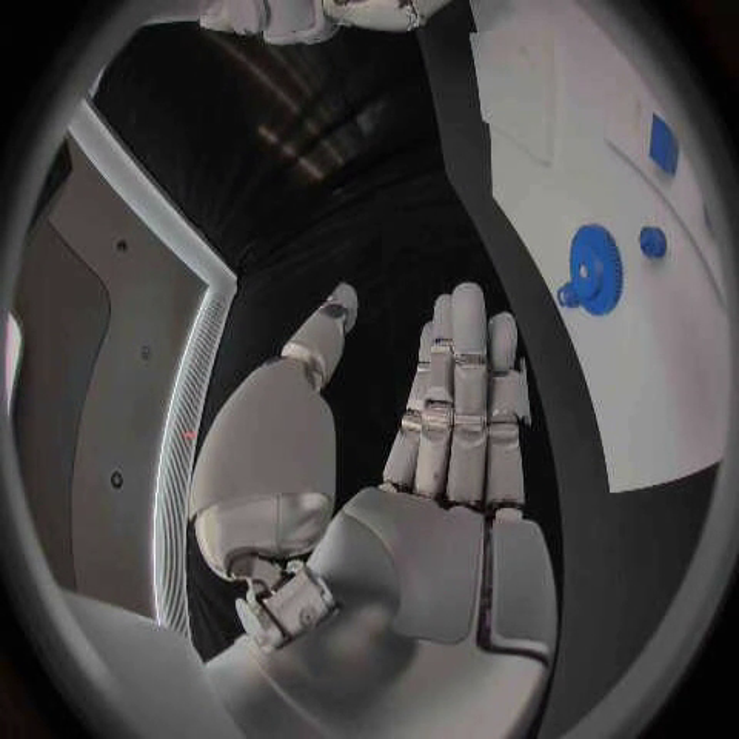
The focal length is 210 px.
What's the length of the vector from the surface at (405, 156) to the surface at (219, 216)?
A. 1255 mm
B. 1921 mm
A
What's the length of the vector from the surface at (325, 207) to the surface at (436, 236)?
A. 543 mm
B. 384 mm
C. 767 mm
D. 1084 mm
C
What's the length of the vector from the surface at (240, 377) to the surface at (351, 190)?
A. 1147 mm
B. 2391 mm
A
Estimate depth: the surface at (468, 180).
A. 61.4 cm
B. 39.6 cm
B
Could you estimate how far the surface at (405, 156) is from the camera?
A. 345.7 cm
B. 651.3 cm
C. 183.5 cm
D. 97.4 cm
D
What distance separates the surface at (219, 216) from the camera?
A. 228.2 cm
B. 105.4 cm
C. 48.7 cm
B
